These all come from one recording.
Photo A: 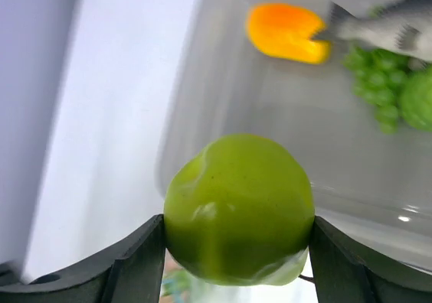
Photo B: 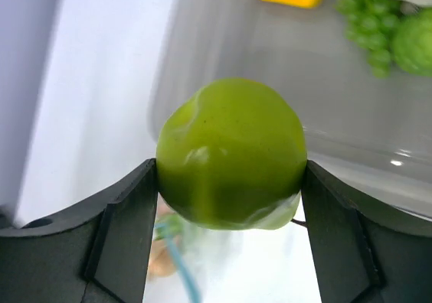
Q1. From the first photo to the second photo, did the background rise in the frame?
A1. Yes.

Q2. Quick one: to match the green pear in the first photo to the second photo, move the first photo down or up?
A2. Up.

